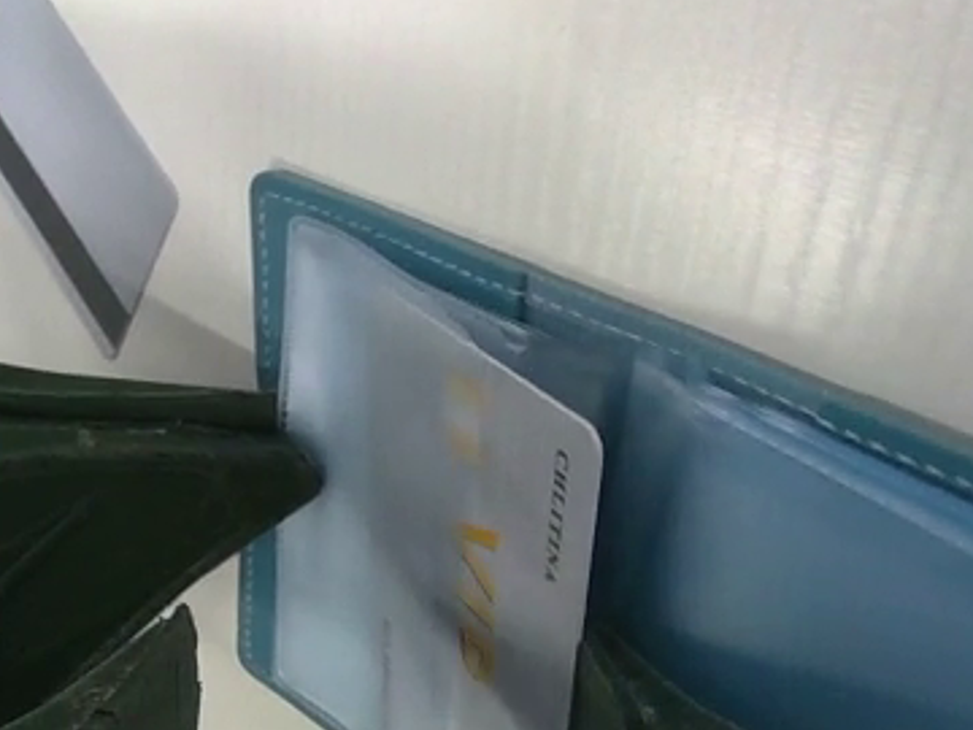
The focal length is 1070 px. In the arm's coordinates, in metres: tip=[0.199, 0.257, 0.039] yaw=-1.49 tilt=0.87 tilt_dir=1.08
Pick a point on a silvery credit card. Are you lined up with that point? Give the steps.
Silvery credit card: at (433, 571)
Spot straight below the gripper: (445, 607)
Gap right in the image ≈ -0.003 m
Gap up in the image ≈ 0.004 m
Image right, in the arm's axes = (cos(yaw), sin(yaw)) = (cos(-1.49), sin(-1.49)) = (0.081, -0.997)
Image up, in the arm's axes = (-sin(yaw), cos(yaw)) = (0.997, 0.081)
Move = gap right × image right + gap up × image up = -0.003 × (0.081, -0.997) + 0.004 × (0.997, 0.081) = (0.004, 0.003) m
Goal = tip + move = (0.199, 0.257) + (0.004, 0.003) = (0.203, 0.260) m
Distance to move = √(0.004² + 0.003²) = 0.005 m
Lined up (within 0.02 m)? 0.005 < 0.02, so yes
